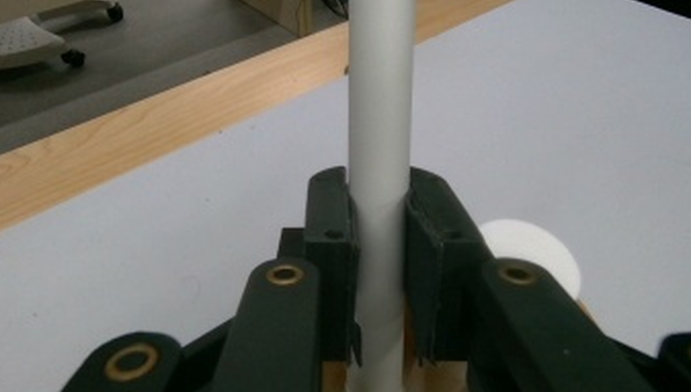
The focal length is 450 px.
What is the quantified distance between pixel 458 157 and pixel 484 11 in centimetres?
25.6

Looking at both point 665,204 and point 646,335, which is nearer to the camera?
point 646,335

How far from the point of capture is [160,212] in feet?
0.761

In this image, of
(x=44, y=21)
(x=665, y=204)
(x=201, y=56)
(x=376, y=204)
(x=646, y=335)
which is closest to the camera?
(x=376, y=204)

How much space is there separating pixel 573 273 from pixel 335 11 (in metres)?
1.748

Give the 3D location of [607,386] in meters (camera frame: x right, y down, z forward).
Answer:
(0.029, 0.021, 0.051)

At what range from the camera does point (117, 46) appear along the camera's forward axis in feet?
5.148

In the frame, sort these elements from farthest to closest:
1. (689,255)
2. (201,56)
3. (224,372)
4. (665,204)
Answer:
(201,56) → (665,204) → (689,255) → (224,372)

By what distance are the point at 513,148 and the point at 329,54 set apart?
0.189 m

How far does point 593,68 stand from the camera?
339 mm

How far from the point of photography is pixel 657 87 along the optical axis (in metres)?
0.323

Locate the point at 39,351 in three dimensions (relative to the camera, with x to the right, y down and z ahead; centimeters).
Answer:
(-12.7, 6.5, 18.0)

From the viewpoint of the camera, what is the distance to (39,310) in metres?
0.192

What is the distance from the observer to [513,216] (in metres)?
0.237

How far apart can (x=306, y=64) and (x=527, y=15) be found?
0.203 m

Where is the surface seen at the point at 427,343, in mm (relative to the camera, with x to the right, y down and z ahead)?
(15, 27, 82)

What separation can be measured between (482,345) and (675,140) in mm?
285

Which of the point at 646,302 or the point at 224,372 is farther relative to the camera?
the point at 646,302

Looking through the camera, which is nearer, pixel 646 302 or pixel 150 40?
pixel 646 302

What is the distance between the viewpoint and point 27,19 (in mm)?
1458

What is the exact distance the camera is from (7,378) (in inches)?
6.79

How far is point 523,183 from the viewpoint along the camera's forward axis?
254mm

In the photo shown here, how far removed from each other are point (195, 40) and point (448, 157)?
1578mm
